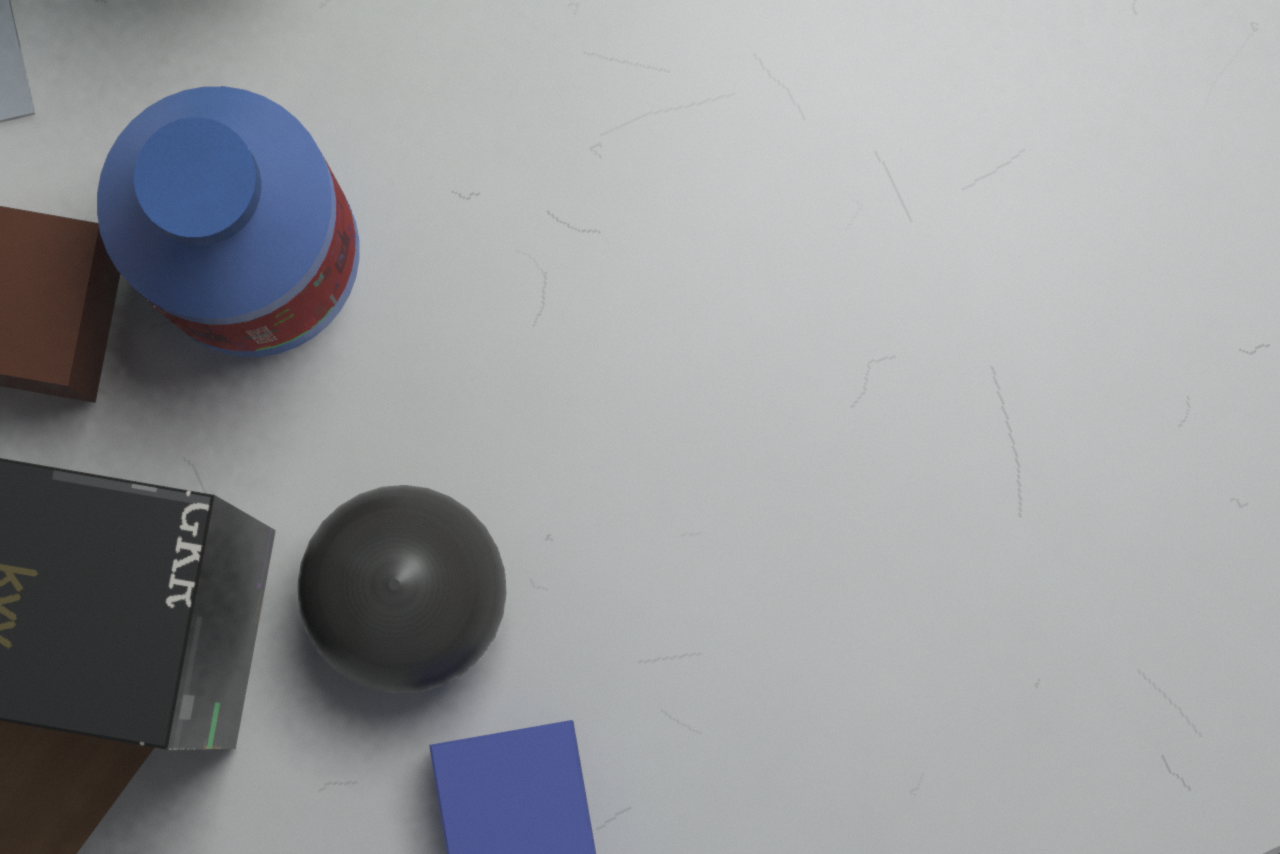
viewer distance to the bottle seen at (x=229, y=221) - 81.2 cm
distance from the bottle seen at (x=229, y=221) to the ball seen at (x=401, y=589) - 11.6 cm
less depth (the spot at (x=114, y=655) vs the spot at (x=929, y=597)) - the spot at (x=114, y=655)
the ball seen at (x=401, y=589) camera range - 86.9 cm
the spot at (x=174, y=198) depth estimate - 81.2 cm
the spot at (x=116, y=476) camera depth - 92.8 cm
camera-to-spot at (x=316, y=106) distance - 93.9 cm
straight-line distance the spot at (x=115, y=95) to the spot at (x=174, y=198) - 13.7 cm
